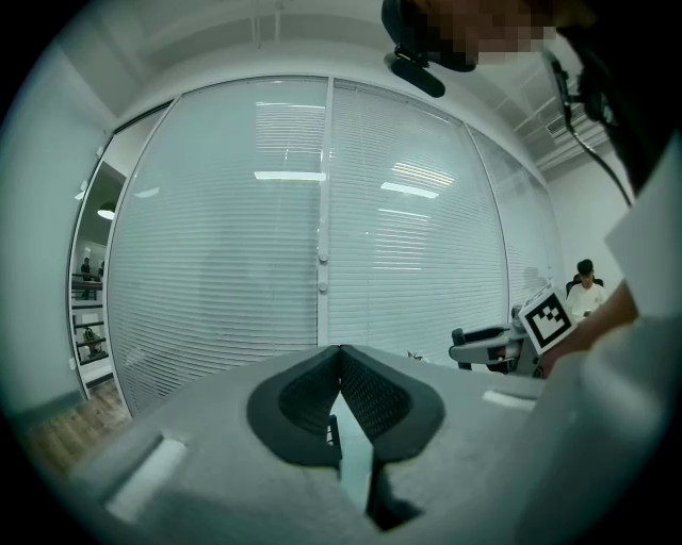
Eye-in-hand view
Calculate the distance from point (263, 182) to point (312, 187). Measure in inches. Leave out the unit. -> 7.5
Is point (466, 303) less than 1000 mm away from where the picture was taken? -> yep
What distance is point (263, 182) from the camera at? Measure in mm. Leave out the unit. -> 530
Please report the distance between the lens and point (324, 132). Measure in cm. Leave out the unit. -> 59.4
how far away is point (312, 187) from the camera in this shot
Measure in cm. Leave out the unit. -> 56.2
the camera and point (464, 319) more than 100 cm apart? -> nope
